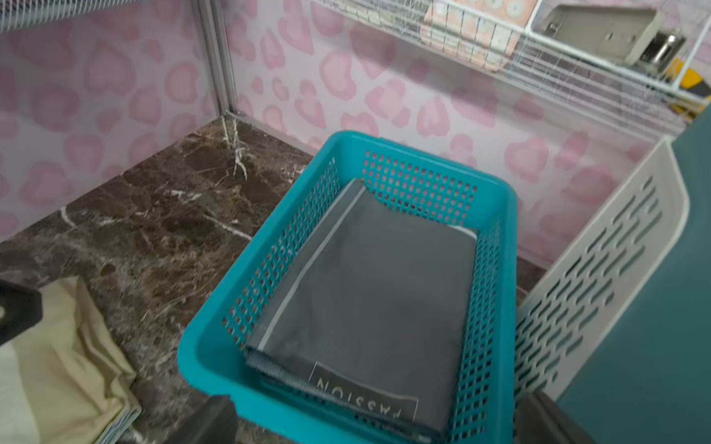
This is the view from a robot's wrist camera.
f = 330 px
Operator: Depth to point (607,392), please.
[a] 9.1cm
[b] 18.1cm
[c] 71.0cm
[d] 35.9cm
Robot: b
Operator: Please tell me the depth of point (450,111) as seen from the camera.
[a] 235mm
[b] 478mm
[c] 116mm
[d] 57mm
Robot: b
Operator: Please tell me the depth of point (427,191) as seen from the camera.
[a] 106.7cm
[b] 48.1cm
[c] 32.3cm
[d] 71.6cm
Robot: b
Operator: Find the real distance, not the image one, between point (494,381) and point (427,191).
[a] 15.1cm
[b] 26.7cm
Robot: b
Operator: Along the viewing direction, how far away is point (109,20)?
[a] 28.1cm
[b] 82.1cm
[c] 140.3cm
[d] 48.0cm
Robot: d
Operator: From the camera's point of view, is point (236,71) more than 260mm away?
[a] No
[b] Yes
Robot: b
